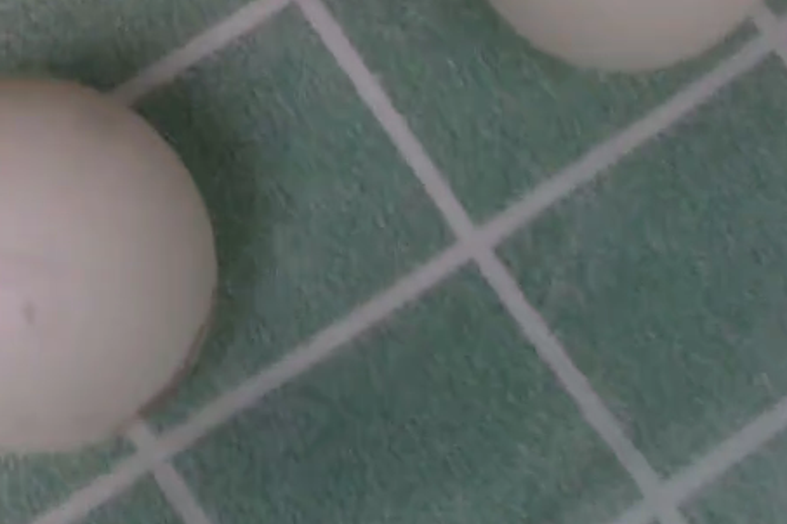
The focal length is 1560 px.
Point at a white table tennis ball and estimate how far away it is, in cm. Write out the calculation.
Location: (19, 233)
Edges: (22, 80), (22, 451)
Size in the image = 451 − 80 = 371 px
Physical size ≈ 3.8 cm
Distance from the camera = focal length × physical size / size in the image = 1560 × 3.8 / 371 = 16.0 cm
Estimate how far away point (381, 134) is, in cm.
19.9
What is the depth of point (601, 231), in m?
0.200
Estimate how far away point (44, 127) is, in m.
0.160
